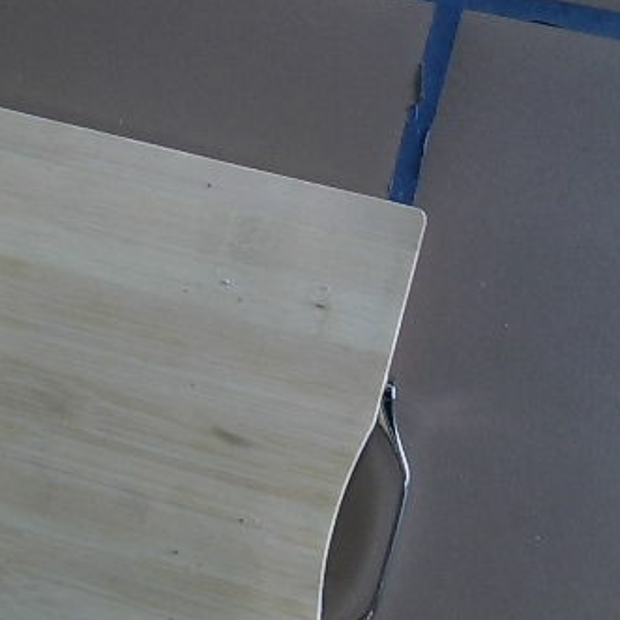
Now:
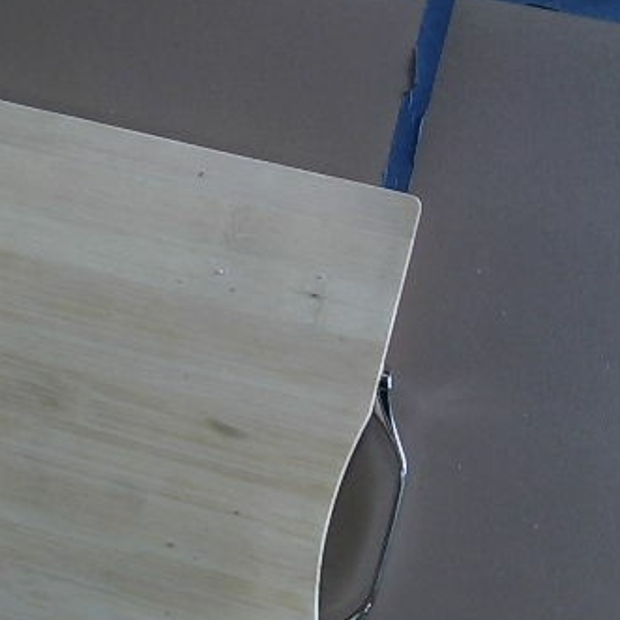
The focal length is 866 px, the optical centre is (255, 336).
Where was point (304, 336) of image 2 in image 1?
[309, 346]
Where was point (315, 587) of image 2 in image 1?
[318, 595]
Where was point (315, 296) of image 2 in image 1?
[320, 307]
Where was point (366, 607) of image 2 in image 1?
[368, 616]
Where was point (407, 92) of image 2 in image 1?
[413, 106]
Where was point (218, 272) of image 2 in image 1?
[224, 282]
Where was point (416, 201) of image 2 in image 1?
[422, 214]
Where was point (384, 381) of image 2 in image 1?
[388, 391]
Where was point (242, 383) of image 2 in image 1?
[247, 392]
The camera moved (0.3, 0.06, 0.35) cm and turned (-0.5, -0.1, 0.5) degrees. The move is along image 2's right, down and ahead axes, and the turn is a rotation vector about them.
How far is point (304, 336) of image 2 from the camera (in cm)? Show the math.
In image 1: (309, 346)
Lens distortion: small
With the camera's turn undone = (309, 346) rotated by (0.5, 0.1, -0.5) degrees = (311, 338)
Parallax in x = 311 - 304 = 7 px, too small to triangulate
Depth ~ 32.4 cm
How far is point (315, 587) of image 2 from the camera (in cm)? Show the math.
In image 1: (318, 595)
Lens distortion: small
With the camera's turn undone = (318, 595) rotated by (0.5, 0.1, -0.5) degrees = (322, 586)
Parallax in x = 322 - 315 = 7 px, too small to triangulate
Depth ~ 32.3 cm
